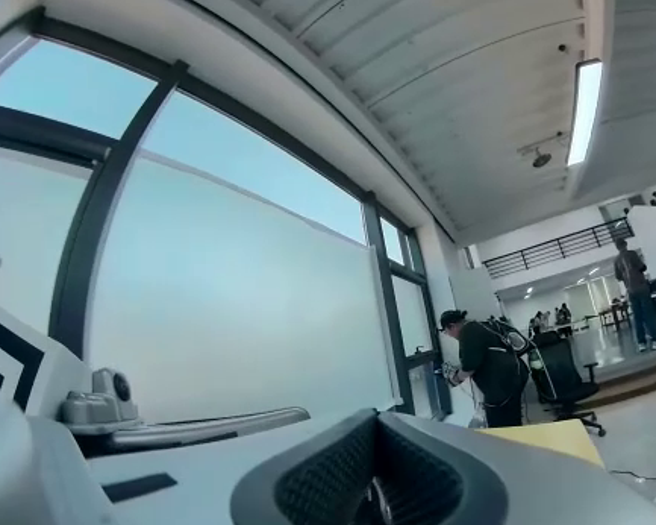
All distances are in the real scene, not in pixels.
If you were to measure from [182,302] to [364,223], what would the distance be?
5.056ft

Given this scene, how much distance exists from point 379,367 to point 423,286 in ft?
4.087

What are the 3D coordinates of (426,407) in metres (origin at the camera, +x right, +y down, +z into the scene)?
(0.871, 1.334, 1.708)

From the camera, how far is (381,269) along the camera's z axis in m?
1.765

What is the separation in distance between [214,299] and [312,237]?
2.315 feet

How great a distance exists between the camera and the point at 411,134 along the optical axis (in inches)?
71.22

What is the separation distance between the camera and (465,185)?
2.380m

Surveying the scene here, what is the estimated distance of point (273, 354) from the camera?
95.6 centimetres

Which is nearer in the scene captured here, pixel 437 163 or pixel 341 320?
pixel 341 320

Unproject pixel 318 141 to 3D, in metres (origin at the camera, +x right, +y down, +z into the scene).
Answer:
(-0.087, -0.867, 1.616)

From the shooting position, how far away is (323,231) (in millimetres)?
1501

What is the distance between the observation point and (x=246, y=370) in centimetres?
84.4

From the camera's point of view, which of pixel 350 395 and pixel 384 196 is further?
pixel 384 196

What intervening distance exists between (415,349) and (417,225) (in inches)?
59.44

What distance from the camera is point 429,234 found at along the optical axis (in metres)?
2.522

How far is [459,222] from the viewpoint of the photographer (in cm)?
309.5

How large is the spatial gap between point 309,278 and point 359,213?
998 mm

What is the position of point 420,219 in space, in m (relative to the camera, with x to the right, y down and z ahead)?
(1.047, -0.525, 2.510)

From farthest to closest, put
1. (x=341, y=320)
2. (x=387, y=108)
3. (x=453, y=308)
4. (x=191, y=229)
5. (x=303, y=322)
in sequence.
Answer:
(x=453, y=308) → (x=387, y=108) → (x=341, y=320) → (x=303, y=322) → (x=191, y=229)

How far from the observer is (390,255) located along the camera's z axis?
2216 mm

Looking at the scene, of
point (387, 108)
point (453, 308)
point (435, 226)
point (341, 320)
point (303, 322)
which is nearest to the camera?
point (303, 322)

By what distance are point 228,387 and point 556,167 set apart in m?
3.662

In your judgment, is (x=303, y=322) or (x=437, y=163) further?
(x=437, y=163)
